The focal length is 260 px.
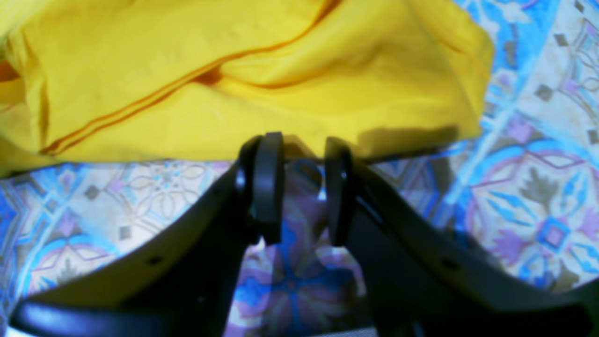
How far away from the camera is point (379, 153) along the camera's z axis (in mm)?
129

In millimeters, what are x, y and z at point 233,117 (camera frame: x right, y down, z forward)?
(-34, -27, 134)

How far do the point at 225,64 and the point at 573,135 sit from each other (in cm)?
18.0

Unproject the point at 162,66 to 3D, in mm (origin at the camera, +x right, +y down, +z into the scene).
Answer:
(-76, -57, 141)

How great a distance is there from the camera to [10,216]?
0.156m

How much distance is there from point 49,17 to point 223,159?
0.428 ft

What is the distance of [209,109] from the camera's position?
0.442 feet

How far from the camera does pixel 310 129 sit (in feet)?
0.437

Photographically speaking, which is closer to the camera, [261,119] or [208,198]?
[208,198]

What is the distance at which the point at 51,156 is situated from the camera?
146 mm

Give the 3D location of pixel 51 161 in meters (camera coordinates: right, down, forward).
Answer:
(-0.148, -0.004, 0.151)

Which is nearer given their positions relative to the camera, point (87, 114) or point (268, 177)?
point (268, 177)

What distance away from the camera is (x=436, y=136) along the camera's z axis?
0.122 meters

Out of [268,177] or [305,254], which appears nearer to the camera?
[268,177]

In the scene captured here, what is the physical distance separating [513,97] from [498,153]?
3.1cm

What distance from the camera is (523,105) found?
0.419 feet

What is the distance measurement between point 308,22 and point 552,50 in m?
0.128

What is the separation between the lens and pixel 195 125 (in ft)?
0.441

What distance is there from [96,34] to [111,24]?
0.035ft

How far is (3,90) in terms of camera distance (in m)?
0.160

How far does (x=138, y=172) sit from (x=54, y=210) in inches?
2.26
